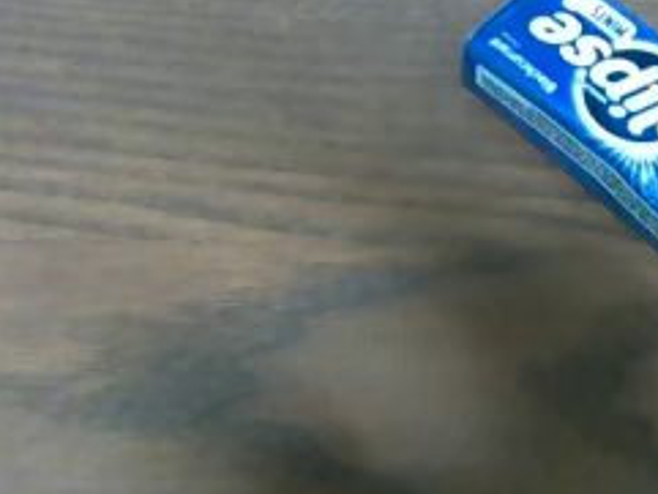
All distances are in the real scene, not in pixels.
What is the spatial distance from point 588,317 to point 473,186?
0.044 meters

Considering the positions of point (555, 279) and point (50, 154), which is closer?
point (555, 279)

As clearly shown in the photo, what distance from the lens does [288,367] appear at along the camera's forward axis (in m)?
0.210

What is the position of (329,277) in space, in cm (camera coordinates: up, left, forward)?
(-0.7, -0.1, 21.8)

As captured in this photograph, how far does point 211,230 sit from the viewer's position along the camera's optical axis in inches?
8.93

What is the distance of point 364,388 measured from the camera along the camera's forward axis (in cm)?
20.5

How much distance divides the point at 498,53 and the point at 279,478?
111mm

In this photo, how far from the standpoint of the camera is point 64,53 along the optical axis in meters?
0.254

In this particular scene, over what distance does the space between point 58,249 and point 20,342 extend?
0.078 ft

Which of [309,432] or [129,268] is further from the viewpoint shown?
[129,268]

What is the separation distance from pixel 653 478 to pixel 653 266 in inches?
2.06

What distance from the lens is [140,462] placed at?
0.676ft

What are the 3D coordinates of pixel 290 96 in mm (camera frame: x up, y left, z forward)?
(39, 9, 240)

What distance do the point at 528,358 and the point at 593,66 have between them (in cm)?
7.2

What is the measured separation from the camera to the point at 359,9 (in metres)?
0.249

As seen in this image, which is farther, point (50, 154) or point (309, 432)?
point (50, 154)

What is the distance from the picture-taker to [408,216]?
22.2 cm

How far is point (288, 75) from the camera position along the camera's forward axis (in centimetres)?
24.3

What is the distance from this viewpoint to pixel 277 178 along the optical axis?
9.08 inches

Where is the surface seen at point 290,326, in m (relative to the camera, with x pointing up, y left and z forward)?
(-0.019, 0.008, 0.214)

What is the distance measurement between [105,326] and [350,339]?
0.057 m
